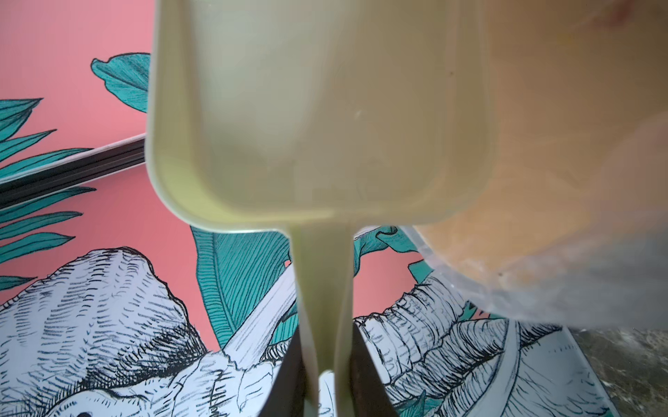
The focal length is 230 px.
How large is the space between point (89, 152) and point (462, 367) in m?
0.774

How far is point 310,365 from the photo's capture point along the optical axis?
0.074 m

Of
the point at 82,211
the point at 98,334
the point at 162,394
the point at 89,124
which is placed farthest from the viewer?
the point at 82,211

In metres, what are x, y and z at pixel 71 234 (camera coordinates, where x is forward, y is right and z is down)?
(0.438, -0.480, 0.059)

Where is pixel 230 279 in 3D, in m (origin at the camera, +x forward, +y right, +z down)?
(0.418, -0.173, 0.130)

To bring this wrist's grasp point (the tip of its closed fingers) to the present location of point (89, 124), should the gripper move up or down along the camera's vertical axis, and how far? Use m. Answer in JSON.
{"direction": "up", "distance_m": 0.180}

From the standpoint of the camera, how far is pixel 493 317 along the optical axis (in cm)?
40.9

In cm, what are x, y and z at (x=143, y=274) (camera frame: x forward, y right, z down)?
(41.7, -32.8, 12.2)

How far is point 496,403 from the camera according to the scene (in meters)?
0.370

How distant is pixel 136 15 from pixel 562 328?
2.646 feet

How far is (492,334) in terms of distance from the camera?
0.400 m

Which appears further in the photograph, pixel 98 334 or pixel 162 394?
pixel 98 334

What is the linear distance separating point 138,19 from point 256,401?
1.791ft

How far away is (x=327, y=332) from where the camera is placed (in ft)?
0.242

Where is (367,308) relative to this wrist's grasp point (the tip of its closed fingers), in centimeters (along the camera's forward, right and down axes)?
(31.3, 7.0, 12.2)

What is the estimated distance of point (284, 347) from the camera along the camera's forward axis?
38.5 cm

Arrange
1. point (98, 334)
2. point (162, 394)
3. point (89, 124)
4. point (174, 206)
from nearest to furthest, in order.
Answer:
point (174, 206), point (162, 394), point (98, 334), point (89, 124)

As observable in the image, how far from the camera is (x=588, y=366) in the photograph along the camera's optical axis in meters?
0.390

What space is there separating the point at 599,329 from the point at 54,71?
2.687 ft

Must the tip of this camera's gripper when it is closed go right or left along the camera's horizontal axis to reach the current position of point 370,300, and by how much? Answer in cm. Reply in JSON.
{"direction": "right", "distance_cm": 7.5}

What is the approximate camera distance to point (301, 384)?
6.6cm

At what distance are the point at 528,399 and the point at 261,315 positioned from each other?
0.449 m

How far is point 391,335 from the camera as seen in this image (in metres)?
0.395

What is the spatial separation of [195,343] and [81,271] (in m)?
0.246

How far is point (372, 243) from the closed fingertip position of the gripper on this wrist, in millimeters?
359

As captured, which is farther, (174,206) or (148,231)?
(148,231)
